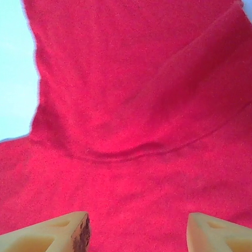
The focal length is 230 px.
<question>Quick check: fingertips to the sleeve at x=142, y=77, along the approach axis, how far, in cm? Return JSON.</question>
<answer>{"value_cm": 9.9}</answer>
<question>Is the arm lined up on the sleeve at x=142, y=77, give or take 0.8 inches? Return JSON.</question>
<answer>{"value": false}</answer>
